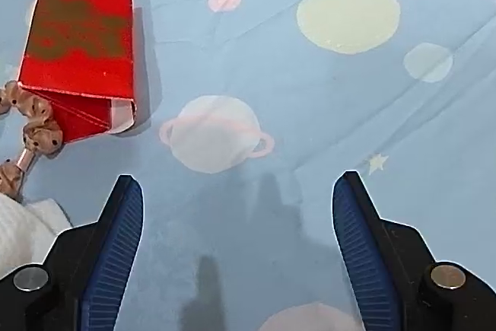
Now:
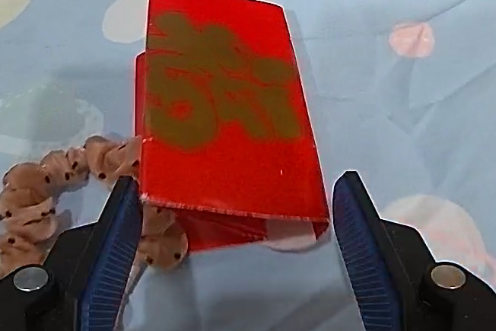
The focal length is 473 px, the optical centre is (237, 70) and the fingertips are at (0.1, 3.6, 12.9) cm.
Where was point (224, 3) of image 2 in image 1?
out of view
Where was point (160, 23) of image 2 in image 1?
out of view
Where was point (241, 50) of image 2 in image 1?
[91, 11]
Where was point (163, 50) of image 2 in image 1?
[42, 12]
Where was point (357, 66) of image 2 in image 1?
[184, 21]
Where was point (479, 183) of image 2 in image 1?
[260, 86]
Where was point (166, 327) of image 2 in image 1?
[49, 193]
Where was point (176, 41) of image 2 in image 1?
[51, 7]
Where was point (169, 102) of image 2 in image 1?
[41, 38]
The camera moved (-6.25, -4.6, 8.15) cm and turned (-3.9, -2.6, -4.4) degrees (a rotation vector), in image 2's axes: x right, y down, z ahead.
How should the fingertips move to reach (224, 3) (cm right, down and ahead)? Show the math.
In image 1: out of view, so can't triangulate
Depth by eye: about 17.2 cm
Right of the camera = (x - centre x) * depth / focal length = (224 - 237) * 17.2 / 473 = -0.5 cm
Down from the camera = (y - centre y) * depth / focal length = (3 - 70) * 17.2 / 473 = -2.4 cm
From the fingertips = (right, down, depth) - fingertips = (-0.5, -2.4, 17.2) - (0.1, 3.6, 12.9) = (-0.6, -6.0, 4.3) cm
Between the fingers? no
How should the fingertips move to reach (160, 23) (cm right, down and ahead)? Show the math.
In image 1: out of view, so can't triangulate
Depth by eye: about 15.5 cm
Right of the camera = (x - centre x) * depth / focal length = (160 - 237) * 15.5 / 473 = -2.5 cm
Down from the camera = (y - centre y) * depth / focal length = (23 - 70) * 15.5 / 473 = -1.5 cm
From the fingertips = (right, down, depth) - fingertips = (-2.5, -1.5, 15.5) - (0.1, 3.6, 12.9) = (-2.6, -5.1, 2.6) cm
Between the fingers? no
